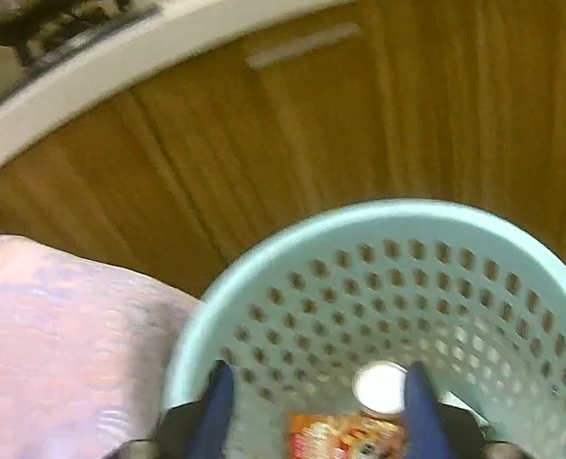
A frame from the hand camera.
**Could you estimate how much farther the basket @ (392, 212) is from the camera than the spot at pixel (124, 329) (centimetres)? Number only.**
6.9

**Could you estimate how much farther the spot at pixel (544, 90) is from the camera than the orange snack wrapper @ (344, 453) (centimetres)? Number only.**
9.2

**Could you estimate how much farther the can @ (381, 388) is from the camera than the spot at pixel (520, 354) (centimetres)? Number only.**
7.0

